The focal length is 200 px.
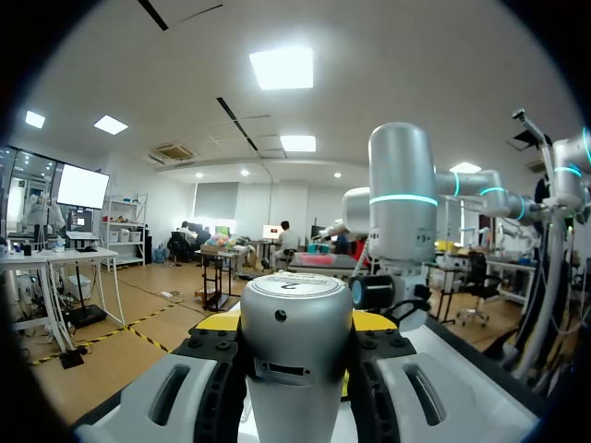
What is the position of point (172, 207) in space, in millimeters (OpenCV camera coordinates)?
(-3695, -617, 4769)

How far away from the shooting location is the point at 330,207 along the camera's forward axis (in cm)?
499.8

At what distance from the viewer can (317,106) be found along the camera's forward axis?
219.3 centimetres

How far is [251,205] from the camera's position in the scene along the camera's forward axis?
5.021 meters

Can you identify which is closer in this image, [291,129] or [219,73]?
[219,73]

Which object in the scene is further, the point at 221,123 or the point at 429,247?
the point at 221,123

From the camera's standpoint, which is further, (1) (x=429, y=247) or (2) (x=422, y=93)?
(2) (x=422, y=93)

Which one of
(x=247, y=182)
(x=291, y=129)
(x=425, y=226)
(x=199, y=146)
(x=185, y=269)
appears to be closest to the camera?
(x=425, y=226)

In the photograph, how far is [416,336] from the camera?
15.34 inches

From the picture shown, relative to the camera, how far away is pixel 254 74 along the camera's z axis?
154.5cm

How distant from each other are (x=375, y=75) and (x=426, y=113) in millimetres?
979

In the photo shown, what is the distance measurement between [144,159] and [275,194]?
3.591m

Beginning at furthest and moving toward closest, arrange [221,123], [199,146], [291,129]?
[199,146] → [291,129] → [221,123]

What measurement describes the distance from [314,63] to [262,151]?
2.536 m

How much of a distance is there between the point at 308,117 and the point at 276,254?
2.824 metres

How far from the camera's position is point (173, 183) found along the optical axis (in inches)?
186.36

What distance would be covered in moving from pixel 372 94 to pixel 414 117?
76.4cm

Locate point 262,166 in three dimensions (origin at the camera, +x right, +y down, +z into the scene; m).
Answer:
(-0.854, -1.419, 4.268)

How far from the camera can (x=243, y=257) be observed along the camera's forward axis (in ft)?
12.169

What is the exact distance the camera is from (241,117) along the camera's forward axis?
2.424 metres

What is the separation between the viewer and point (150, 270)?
320.8cm

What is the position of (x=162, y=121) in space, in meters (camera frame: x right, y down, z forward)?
(-2.109, -1.652, 2.118)

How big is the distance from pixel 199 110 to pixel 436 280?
16.995ft
